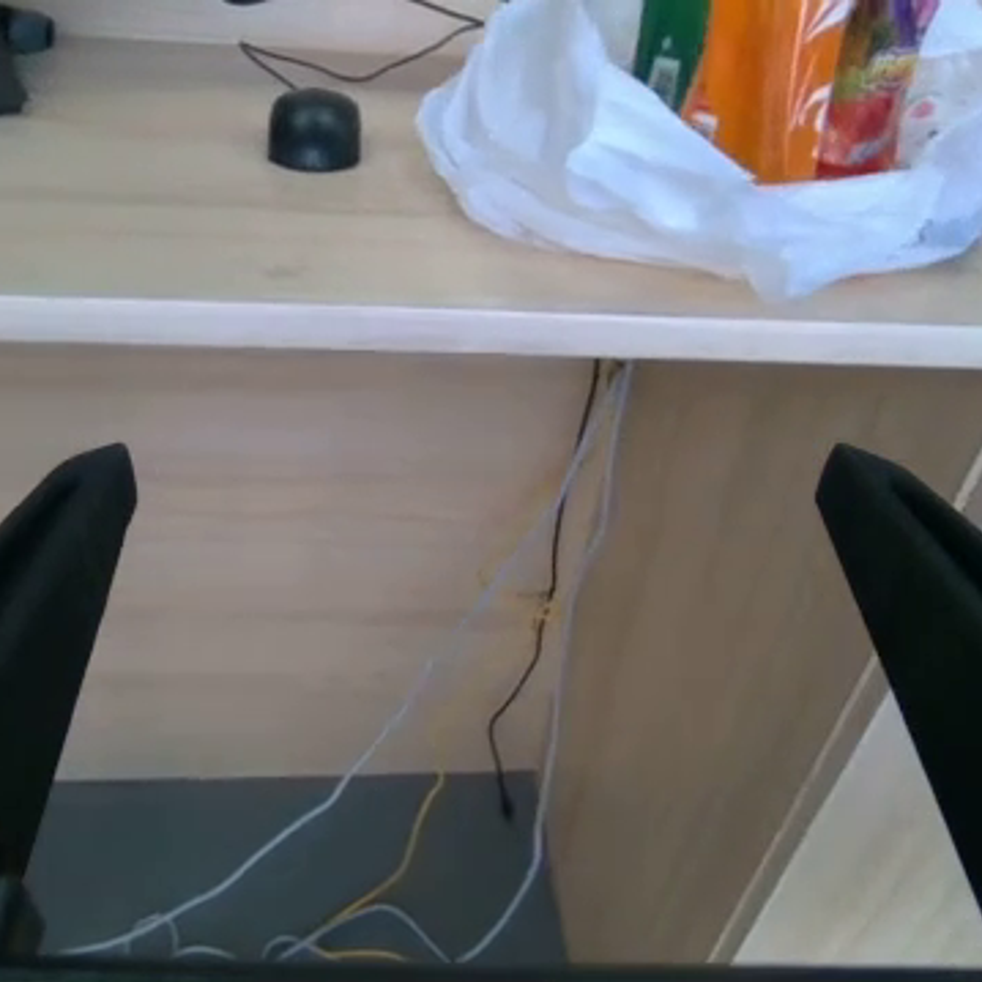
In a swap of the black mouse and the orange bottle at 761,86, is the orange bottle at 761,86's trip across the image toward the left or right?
Left.
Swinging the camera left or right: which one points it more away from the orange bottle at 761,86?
Left.
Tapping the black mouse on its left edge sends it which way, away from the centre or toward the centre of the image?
Toward the centre.
